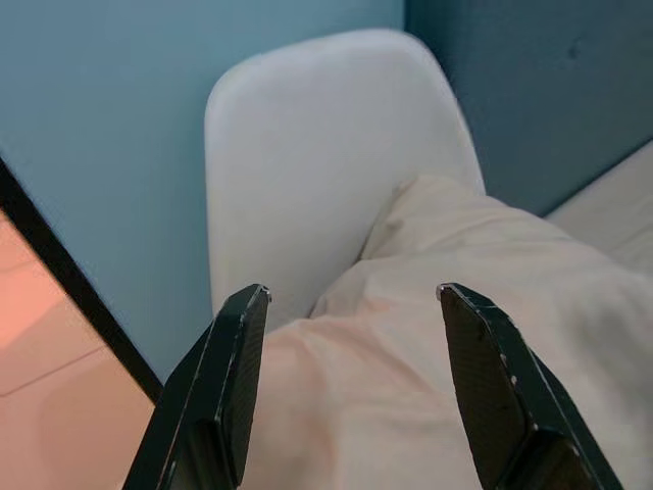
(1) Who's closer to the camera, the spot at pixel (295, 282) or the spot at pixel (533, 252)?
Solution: spot at pixel (533, 252)
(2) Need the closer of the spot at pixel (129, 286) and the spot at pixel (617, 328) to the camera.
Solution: spot at pixel (617, 328)
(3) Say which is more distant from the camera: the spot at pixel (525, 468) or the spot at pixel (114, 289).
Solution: spot at pixel (114, 289)
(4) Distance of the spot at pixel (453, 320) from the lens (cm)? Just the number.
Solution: 10.5
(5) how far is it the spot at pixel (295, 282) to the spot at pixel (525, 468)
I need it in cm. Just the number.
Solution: 44.1
